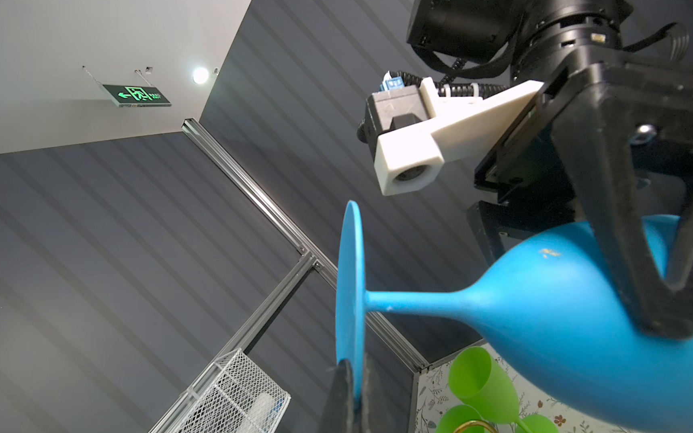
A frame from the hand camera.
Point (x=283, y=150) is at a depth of 28.7 inches.
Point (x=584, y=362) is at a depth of 3.7 inches.
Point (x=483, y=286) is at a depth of 4.5 inches.
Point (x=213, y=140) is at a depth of 30.7 inches.
